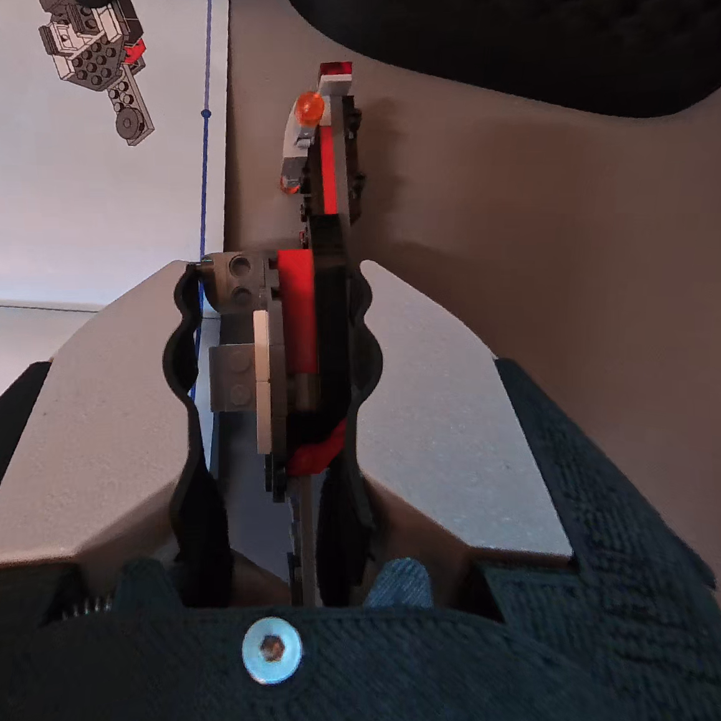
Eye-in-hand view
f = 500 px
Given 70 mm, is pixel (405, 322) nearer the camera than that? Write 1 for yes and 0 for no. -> 0
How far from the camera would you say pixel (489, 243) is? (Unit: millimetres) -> ~185 mm
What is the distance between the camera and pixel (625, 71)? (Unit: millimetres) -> ~184 mm
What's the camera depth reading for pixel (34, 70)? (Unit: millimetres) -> ~136 mm
